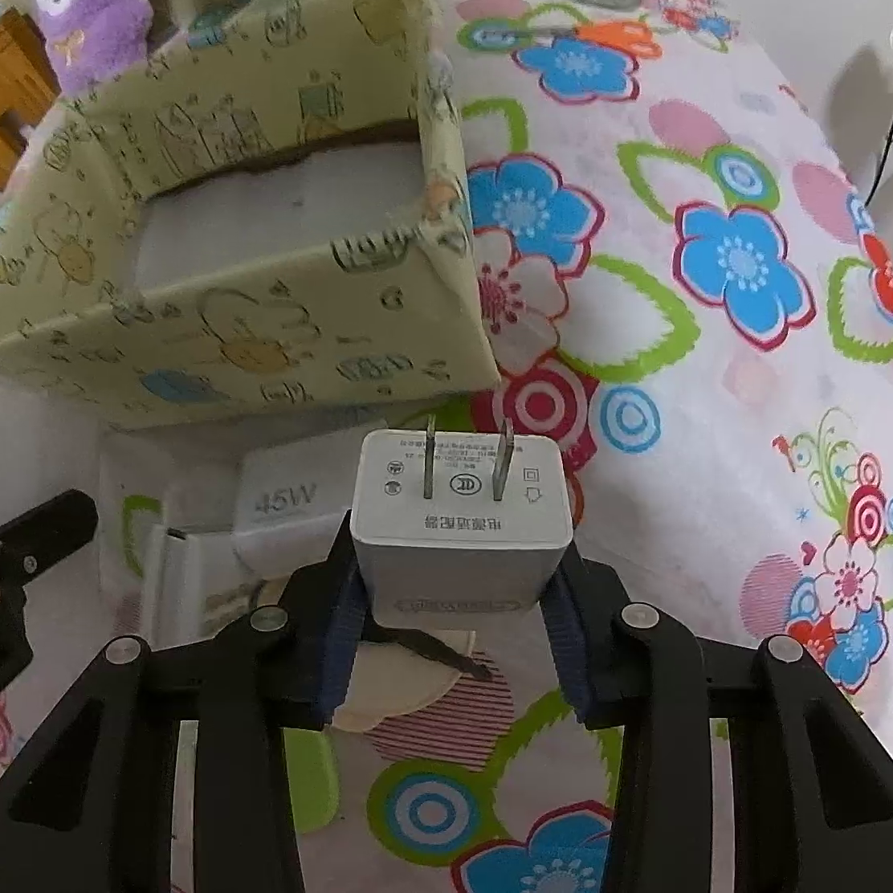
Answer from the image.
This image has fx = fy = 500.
Q1. open gripper how much for the white plug adapter? No need to be exact. Write numbers in words.
A1. thirty-nine millimetres

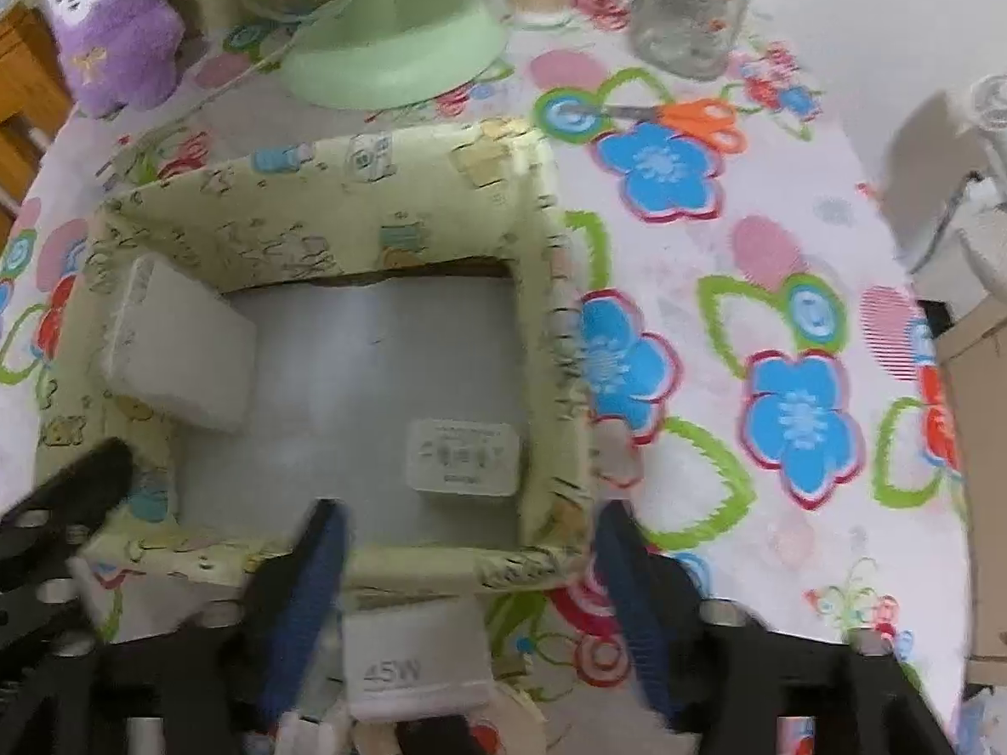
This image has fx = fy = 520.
Q2. open gripper how much for the white charger? No need to be exact. Write numbers in words.
A2. twenty-seven millimetres

